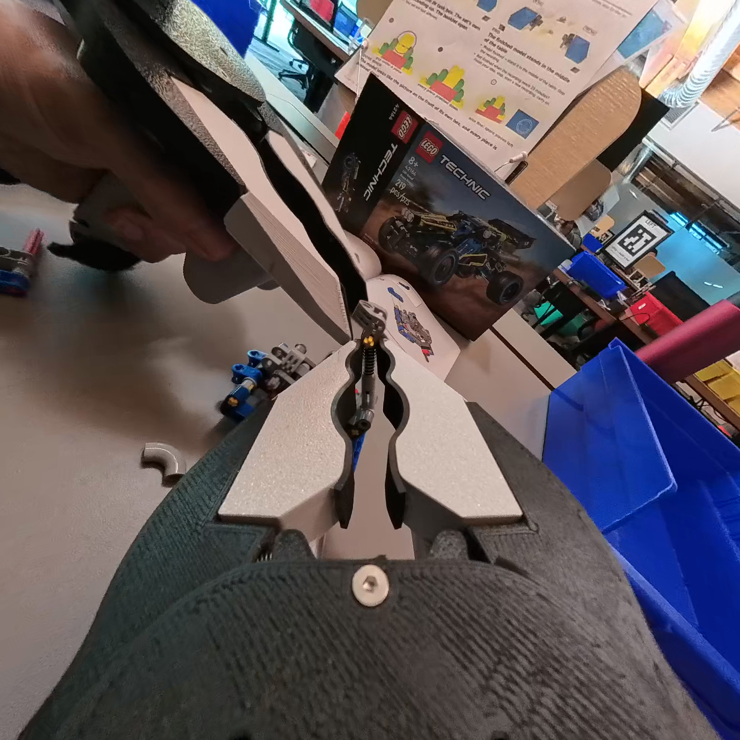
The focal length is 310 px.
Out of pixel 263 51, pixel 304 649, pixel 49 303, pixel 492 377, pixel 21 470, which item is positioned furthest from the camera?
pixel 263 51

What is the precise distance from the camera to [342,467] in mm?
74

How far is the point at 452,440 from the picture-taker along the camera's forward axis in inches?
3.19

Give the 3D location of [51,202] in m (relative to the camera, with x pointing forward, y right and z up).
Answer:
(0.187, -0.192, 0.101)

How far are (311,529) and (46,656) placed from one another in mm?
98

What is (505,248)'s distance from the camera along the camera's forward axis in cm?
32.3

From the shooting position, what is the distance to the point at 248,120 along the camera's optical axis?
139 mm

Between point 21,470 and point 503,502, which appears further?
point 21,470

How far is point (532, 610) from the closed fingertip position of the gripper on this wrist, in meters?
0.120

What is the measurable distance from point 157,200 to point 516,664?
6.34 inches

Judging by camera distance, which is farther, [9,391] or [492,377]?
[492,377]

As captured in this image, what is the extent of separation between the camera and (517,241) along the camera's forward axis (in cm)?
31.6

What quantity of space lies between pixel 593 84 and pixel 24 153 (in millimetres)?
523

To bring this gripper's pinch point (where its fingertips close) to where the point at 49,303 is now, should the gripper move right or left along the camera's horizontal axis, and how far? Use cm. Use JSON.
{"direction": "left", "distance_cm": 15.6}

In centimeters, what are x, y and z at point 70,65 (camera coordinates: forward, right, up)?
(10.1, -9.7, 9.9)

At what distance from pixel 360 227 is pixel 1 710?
1.272ft

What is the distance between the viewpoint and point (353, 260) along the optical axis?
0.494 ft

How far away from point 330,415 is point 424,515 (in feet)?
0.120

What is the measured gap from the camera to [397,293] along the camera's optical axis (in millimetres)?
331

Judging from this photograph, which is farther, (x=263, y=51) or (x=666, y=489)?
(x=263, y=51)

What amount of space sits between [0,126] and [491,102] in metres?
0.465

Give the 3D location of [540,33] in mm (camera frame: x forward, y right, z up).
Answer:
(372, 205, 403)

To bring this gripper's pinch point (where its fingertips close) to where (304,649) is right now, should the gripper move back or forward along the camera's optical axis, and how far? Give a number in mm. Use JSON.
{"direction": "back", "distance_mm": 110}

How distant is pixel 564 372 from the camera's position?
531 mm

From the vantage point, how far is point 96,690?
0.130 ft

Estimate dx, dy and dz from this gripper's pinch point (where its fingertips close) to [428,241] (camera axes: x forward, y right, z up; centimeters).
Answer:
(19.0, 6.5, 12.7)

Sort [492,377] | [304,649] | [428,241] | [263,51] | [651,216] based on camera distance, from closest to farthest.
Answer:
[304,649], [428,241], [492,377], [651,216], [263,51]
